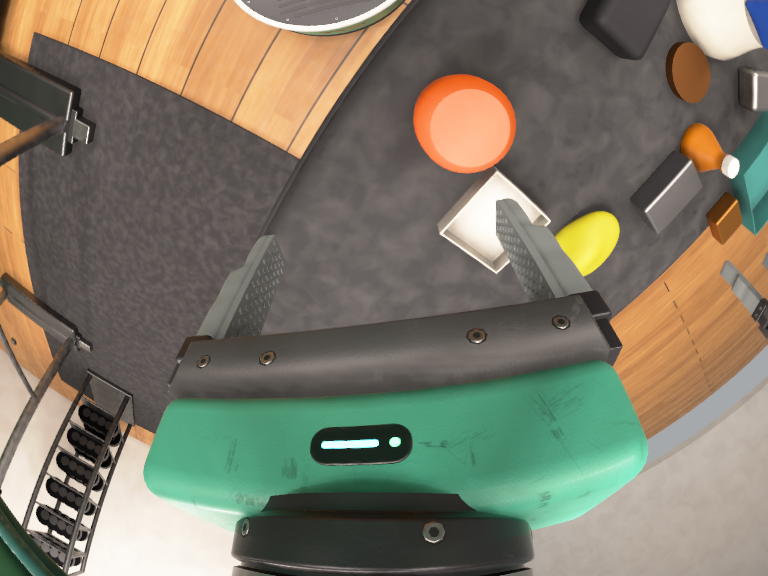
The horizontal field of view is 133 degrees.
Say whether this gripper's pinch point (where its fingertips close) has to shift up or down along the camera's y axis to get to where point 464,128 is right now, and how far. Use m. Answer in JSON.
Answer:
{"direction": "up", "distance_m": 0.137}

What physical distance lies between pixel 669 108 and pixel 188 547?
5.161 m

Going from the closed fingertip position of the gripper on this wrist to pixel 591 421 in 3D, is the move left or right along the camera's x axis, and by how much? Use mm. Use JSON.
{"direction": "right", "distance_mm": 37}

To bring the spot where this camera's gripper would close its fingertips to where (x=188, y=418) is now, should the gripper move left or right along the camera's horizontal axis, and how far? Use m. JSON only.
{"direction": "left", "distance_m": 0.047}

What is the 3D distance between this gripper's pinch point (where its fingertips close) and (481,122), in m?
0.226

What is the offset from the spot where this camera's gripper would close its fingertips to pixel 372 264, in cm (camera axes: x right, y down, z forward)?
(-1.9, -1.0, 36.4)

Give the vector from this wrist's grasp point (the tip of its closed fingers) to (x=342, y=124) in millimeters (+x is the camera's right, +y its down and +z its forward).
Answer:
(-54, -185, 231)

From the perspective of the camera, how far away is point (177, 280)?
1.549m

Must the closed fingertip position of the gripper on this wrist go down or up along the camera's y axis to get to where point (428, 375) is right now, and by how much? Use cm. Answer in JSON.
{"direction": "down", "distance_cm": 4.6}

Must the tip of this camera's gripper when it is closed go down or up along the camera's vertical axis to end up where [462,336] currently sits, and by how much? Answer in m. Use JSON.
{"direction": "down", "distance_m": 0.039}

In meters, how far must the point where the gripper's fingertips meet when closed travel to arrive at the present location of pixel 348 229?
0.334

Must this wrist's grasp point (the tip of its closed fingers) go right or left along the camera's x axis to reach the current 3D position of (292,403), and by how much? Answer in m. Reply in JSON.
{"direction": "left", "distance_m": 0.020}

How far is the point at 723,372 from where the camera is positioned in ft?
7.720

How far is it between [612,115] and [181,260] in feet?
5.774

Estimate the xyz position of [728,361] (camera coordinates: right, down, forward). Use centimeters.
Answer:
(387.6, 82.7, 221.4)

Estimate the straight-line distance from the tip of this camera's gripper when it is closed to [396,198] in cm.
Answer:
30.8

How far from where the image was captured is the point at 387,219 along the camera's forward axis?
1.560ft

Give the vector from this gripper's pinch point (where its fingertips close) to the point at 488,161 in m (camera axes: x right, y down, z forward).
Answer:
(0.115, -0.112, 0.174)

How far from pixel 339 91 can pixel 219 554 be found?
4924 millimetres

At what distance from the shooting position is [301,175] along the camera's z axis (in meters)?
0.448
